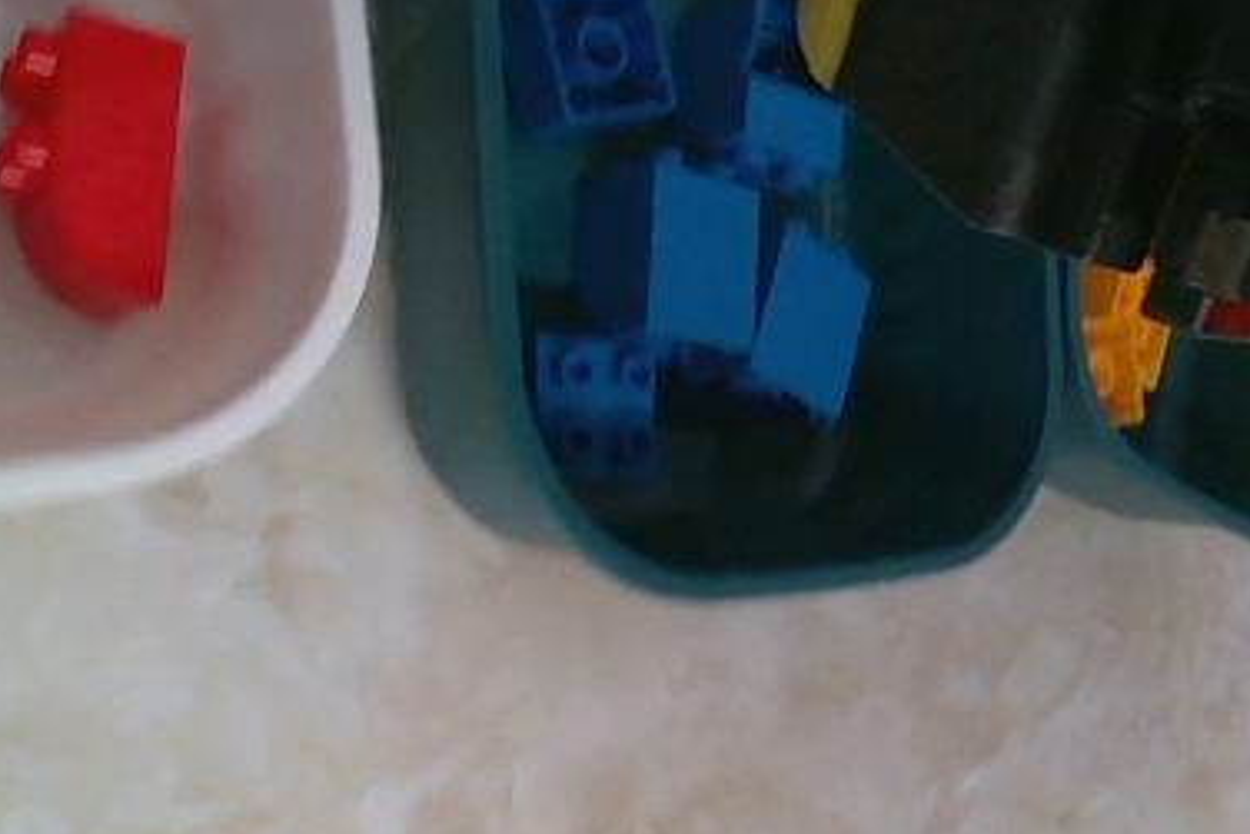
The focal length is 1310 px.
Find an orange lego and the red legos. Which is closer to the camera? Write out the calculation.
Orange lego: pixel (1115, 343), depth ≈ 38.9 cm
Red legos: pixel (88, 161), depth ≈ 21.7 cm
Comparison: 21.7 < 38.9
Closer: red legos
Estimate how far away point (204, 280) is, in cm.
23.8
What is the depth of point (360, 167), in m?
0.212
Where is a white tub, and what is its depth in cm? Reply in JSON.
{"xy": [344, 201], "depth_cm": 21.1}
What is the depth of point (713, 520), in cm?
33.2
